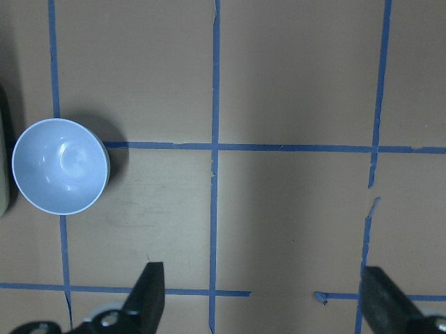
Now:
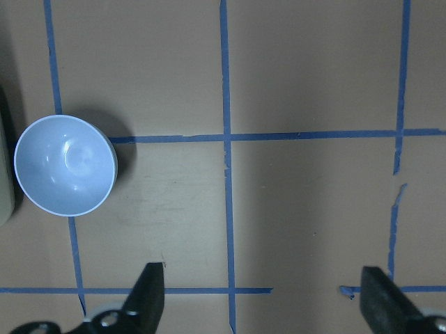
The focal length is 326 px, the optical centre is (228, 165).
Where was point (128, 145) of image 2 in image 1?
[121, 149]
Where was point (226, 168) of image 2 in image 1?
[212, 175]
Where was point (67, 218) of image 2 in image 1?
[59, 217]
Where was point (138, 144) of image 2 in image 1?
[130, 149]
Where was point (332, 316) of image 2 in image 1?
[308, 321]
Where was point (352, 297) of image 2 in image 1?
[325, 303]
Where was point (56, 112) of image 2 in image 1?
[54, 115]
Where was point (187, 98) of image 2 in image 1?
[178, 108]
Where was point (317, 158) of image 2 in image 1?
[298, 170]
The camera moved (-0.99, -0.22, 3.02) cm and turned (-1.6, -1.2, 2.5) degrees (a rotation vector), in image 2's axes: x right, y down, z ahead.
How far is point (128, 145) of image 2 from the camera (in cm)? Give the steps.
Same point in image 1: (121, 149)
Lens distortion: small
Corrected for the turn = (121, 149) rotated by (1.6, 1.2, -2.5) degrees = (128, 145)
Disparity in x = 128 - 128 = 0 px, too small to triangulate
Depth by eye ≈ 47.9 cm
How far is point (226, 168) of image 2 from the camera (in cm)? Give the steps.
Same point in image 1: (212, 175)
Lens distortion: small
Corrected for the turn = (212, 175) rotated by (1.6, 1.2, -2.5) degrees = (219, 166)
Disparity in x = 219 - 226 = -7 px, too small to triangulate
Depth by eye ≈ 47.8 cm
